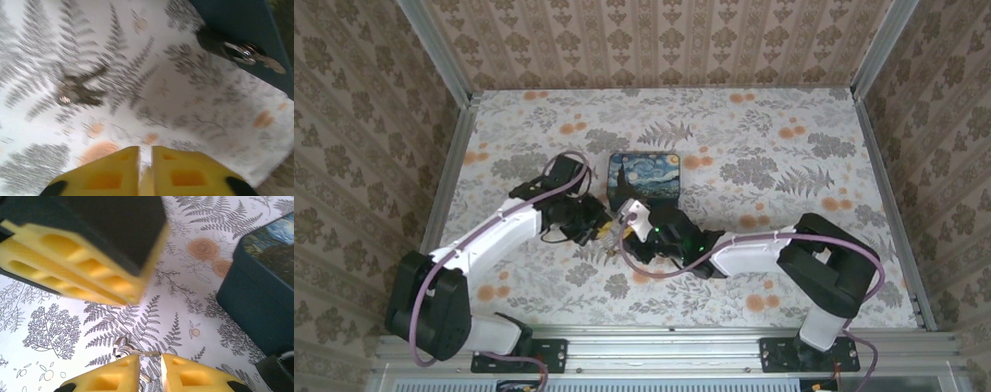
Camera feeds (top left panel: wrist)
**Are the gripper fingertips closer than 20cm to the padlock at column 213, row 43?
a: No
b: Yes**
b

